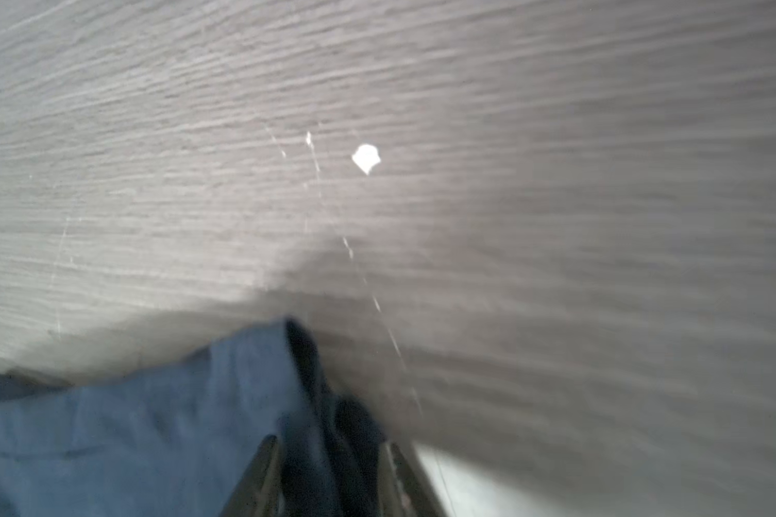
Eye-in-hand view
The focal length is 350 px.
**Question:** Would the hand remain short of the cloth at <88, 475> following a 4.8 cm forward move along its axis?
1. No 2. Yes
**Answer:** 1.

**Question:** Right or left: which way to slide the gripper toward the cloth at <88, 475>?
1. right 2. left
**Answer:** 2.

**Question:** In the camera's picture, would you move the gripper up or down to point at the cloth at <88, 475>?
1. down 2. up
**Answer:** 1.

